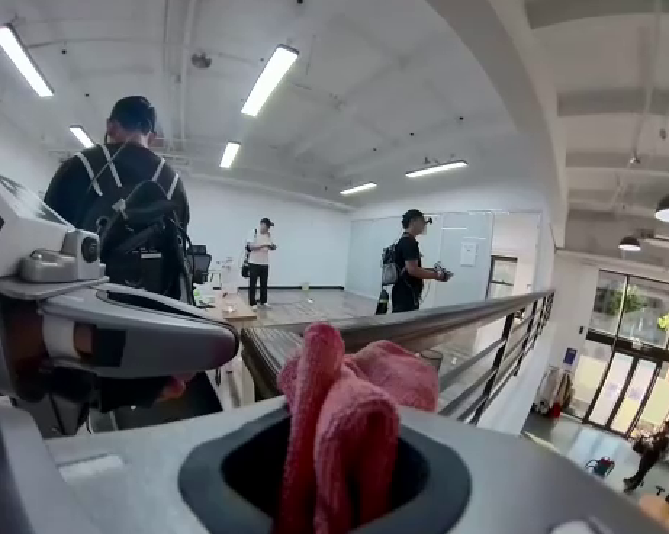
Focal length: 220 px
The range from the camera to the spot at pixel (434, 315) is 0.4 m.
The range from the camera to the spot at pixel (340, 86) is 2.8 m.
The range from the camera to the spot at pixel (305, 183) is 5.6 m.
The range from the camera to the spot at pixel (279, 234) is 5.5 m.
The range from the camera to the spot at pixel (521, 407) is 1.3 m.
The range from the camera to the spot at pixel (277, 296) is 5.0 m.
